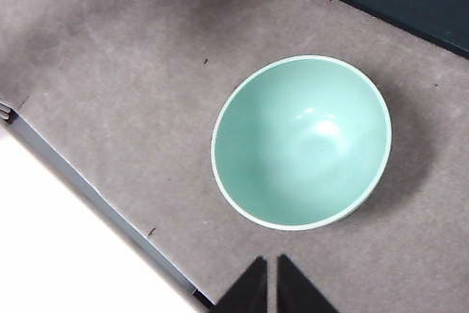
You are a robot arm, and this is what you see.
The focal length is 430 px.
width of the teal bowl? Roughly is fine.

Probably around 120mm.

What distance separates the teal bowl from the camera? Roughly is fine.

Close to 333mm.

